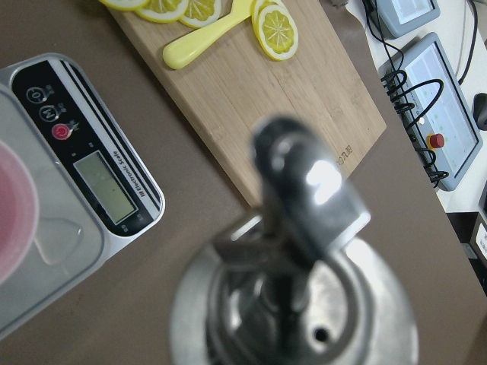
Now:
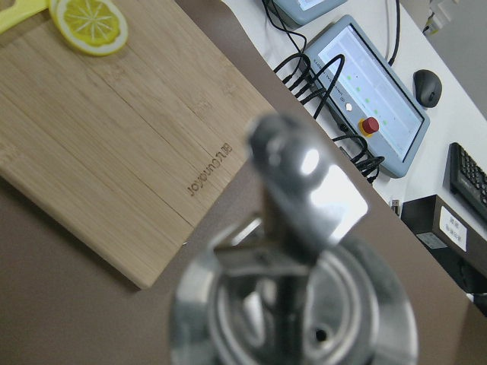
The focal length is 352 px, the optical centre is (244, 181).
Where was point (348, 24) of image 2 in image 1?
[433, 42]
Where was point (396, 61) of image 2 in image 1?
[465, 82]
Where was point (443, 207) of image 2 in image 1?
[481, 224]
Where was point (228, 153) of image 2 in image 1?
[349, 153]
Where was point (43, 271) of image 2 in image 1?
[225, 223]
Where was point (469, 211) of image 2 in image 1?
out of view
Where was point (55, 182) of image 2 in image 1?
[243, 159]
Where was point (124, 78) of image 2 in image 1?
[290, 81]
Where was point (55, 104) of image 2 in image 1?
[247, 97]
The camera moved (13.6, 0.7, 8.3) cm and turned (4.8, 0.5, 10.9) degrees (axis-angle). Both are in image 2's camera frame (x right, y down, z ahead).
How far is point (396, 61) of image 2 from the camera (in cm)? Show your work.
Match in image 1: (465, 82)
Lens distortion: small
Corrected for the turn = (465, 82) rotated by (-4.8, -0.5, -10.9) degrees = (436, 75)
Disparity in x = 436 - 396 = 40 px
Pixels from centre = 436 - 244 = 192 px
Depth = (focal length · move right - pixels from centre · move ahead) / disparity = (352 · 13.6 - 192 · 8.3) / 40 = (4787.2 - 1593.6) / 40 = 3193.6 / 40 = 79.8 cm
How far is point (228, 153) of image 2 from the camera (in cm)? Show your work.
Match in image 1: (349, 153)
Lens distortion: small
Corrected for the turn = (349, 153) rotated by (-4.8, -0.5, -10.9) degrees = (341, 164)
Disparity in x = 341 - 228 = 113 px
Pixels from centre = 341 - 244 = 97 px
Depth = (focal length · move right - pixels from centre · move ahead) / disparity = (352 · 13.6 - 97 · 8.3) / 113 = (4787.2 - 805.1) / 113 = 3982.1 / 113 = 35.2 cm
